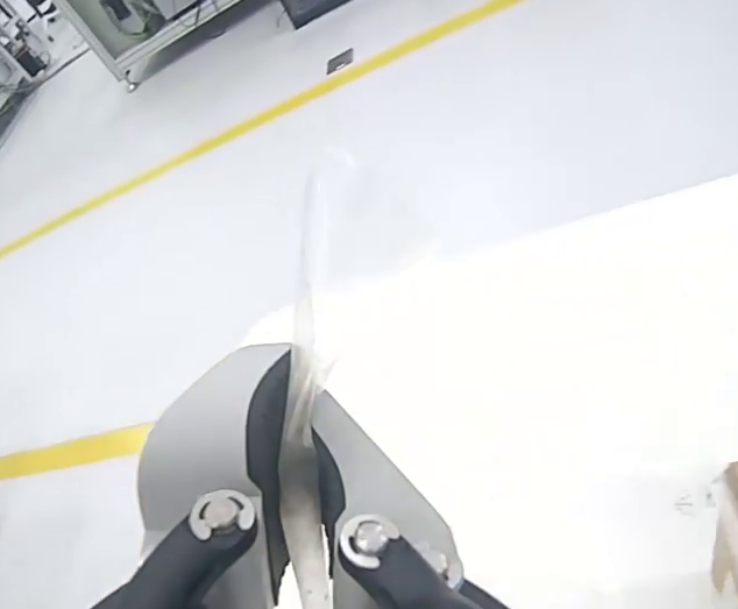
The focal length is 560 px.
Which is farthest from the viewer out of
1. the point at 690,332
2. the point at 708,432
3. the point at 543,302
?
the point at 543,302

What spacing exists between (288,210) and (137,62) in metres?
1.904

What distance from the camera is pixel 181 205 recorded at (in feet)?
7.255

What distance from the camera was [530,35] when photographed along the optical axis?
74.37 inches

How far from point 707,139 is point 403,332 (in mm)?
1137

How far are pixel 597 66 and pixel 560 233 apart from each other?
1317 mm

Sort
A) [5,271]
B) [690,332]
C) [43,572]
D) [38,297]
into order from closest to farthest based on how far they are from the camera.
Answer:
[690,332]
[43,572]
[38,297]
[5,271]

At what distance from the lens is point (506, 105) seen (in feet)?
5.650

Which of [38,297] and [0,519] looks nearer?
[0,519]

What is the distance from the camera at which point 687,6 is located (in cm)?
166.8

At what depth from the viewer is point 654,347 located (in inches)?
17.59

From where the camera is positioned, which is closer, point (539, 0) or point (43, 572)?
point (43, 572)

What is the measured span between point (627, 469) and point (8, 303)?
273.5 cm

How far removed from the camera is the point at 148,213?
2.298 m

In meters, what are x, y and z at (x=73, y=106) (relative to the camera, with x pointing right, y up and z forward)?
(-1.927, 1.307, 3.636)

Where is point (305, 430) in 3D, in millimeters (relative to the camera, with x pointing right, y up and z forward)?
(-13, -25, 110)

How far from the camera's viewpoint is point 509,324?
1.684 ft

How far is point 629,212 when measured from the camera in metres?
0.535

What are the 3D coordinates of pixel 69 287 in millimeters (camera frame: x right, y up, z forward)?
(-1247, 85, 2228)

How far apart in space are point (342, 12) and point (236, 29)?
2.399 feet

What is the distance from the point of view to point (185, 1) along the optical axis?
2.963 meters

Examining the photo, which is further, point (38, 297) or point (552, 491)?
point (38, 297)

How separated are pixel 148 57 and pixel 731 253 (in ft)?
10.904
